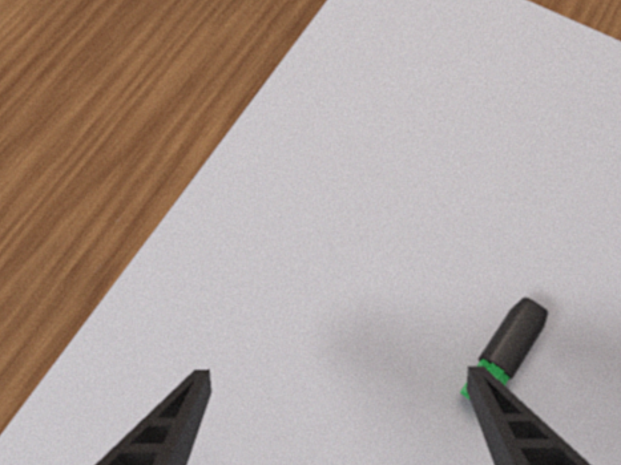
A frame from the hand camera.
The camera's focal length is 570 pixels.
Q: the plug near (x=512, y=340) vs the surface at (x=581, y=75), which is further away
A. the plug near (x=512, y=340) B. the surface at (x=581, y=75)
A: B
Q: please estimate depth for the surface at (x=376, y=41)
A. 0.163 meters B. 0.494 meters C. 0.283 meters
A: C
Q: Is the surface at (x=307, y=202) less than 0.5 meters away from where the picture was taken?
A. No B. Yes
A: B
Q: Now find how far the surface at (x=307, y=202) is from the plug near (x=512, y=340).
A. 0.102 meters B. 0.026 meters C. 0.052 meters
A: A
Q: Is it more than 0.4 meters from the camera to the surface at (x=132, y=246)?
A. No B. Yes
A: A
Q: For this image, determine the depth of the surface at (x=573, y=149).
A. 0.259 meters B. 0.467 meters
A: A
